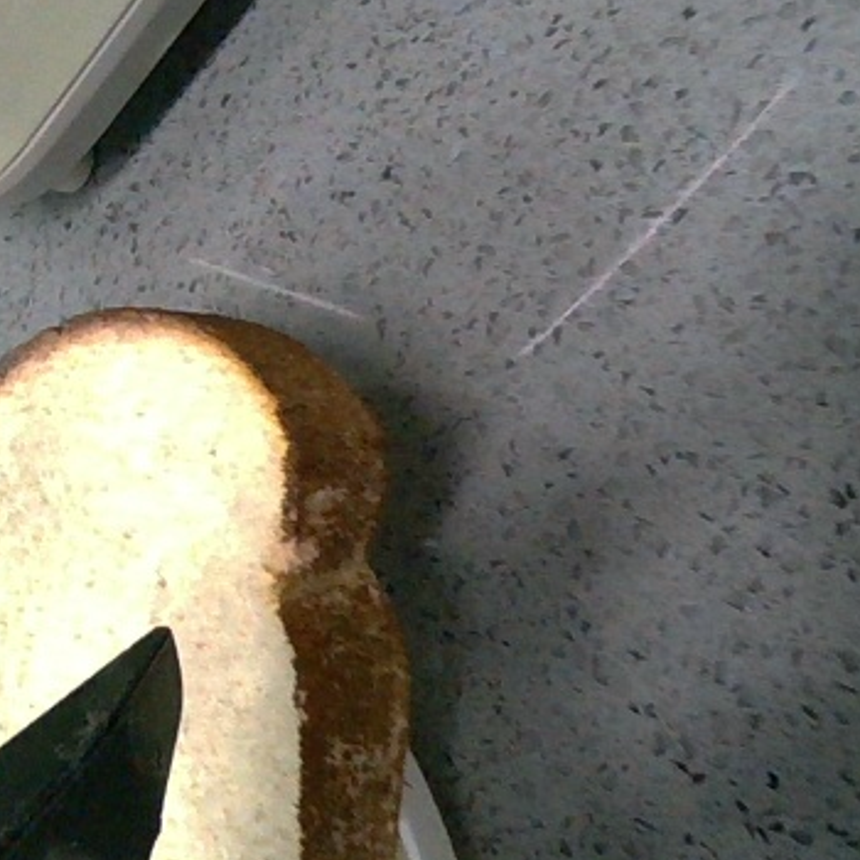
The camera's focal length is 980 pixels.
Are my finger tips less than 1 in off from the bread at 178,470? Answer yes or no.
no
